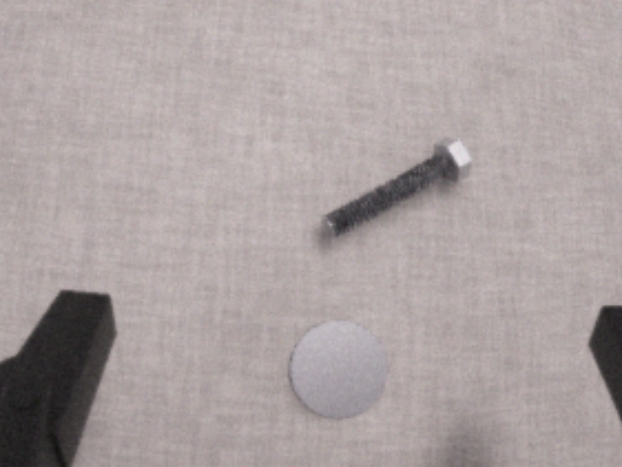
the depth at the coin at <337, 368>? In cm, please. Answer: 14.4 cm.
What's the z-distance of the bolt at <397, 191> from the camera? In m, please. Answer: It's 0.150 m away.
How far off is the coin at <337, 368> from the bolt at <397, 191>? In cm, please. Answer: Roughly 4.1 cm.
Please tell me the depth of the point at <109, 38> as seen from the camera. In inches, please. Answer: Close to 5.9 in.
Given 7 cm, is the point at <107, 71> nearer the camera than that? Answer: No
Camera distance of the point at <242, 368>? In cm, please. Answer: Its depth is about 14.2 cm.
